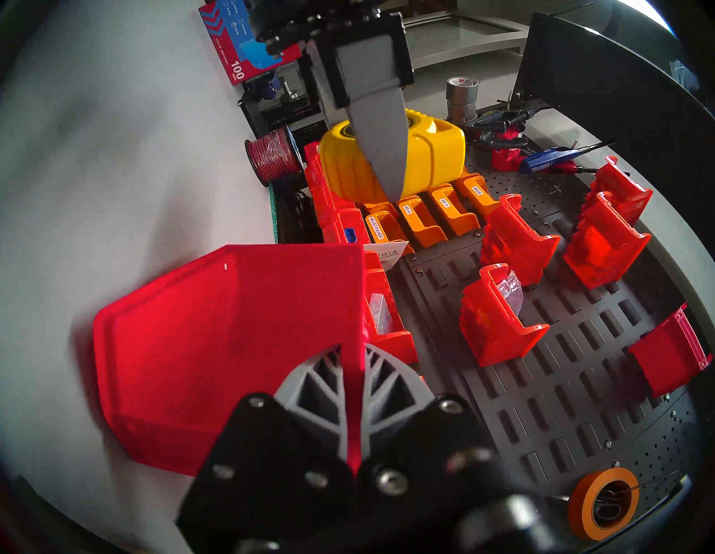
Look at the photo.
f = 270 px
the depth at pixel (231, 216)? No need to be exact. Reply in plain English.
Roughly 32 cm.

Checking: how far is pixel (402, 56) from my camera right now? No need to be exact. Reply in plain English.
11 cm, roughly.

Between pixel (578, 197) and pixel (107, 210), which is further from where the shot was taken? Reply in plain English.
That would be pixel (578, 197).

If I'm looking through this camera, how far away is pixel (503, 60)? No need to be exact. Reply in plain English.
That's 125 cm.

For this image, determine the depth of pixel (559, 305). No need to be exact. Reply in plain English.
Maybe 45 cm.

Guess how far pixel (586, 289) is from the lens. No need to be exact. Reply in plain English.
45 cm or so.

